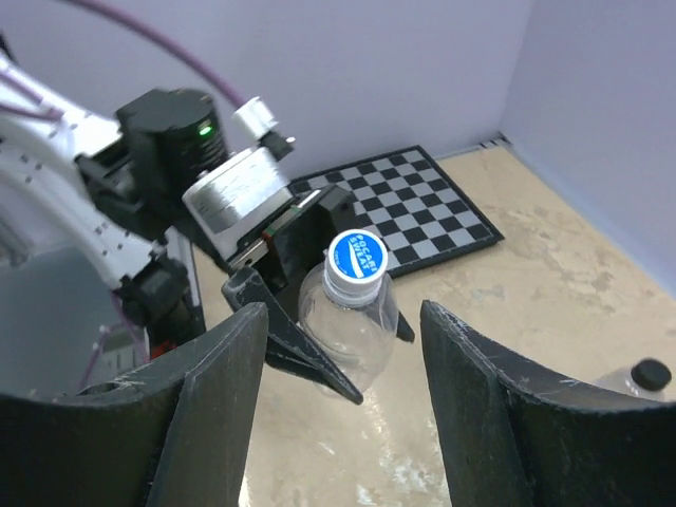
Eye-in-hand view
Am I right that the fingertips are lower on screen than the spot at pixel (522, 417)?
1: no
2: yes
1
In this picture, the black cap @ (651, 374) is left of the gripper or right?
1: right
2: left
1
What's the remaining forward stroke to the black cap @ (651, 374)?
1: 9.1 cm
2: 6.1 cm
1
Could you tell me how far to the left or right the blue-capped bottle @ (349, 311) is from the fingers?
0.3 cm right
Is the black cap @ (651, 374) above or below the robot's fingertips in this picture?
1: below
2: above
1
